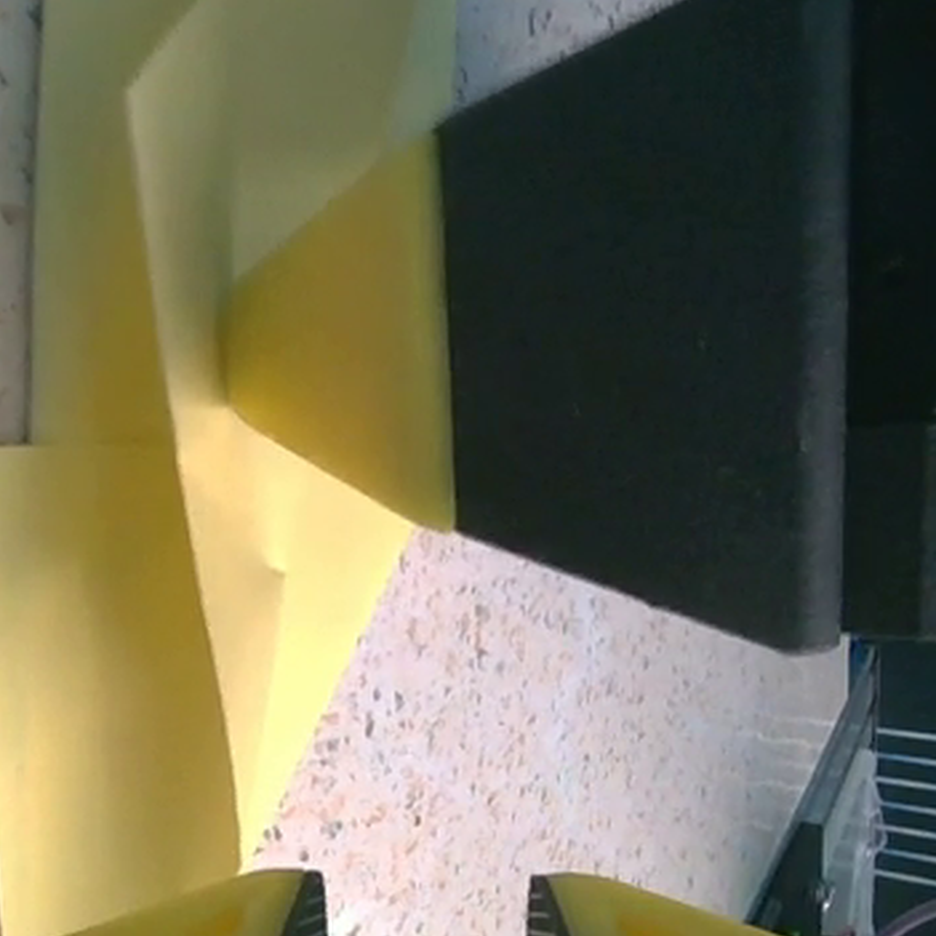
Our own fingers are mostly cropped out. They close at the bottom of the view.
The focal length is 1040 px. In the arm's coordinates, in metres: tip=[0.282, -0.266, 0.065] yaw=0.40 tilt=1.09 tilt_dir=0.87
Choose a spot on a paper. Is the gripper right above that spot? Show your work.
Paper: at (126, 649)
Going straight down, the gripper lands at: (24, 817)
Offset right in the image: about 0.013 m
Offset up in the image: about 0.018 m
Image right, in the arm's axes = (cos(yaw), sin(yaw)) = (cos(0.40), sin(0.40)) = (0.921, 0.389)
Image up, in the arm's axes = (-sin(yaw), cos(yaw)) = (-0.389, 0.921)
Move = offset right * image right + offset up * image up = 0.013 * (0.921, 0.389) + 0.018 * (-0.389, 0.921) = (0.005, 0.022) m
Target = tip + move = (0.282, -0.266) + (0.005, 0.022) = (0.287, -0.244) m
Length of the move = sqrt(0.005^2 + 0.022^2) = 0.023 m
Lined up (within 0.02 m)? 0.023 >= 0.02, so no
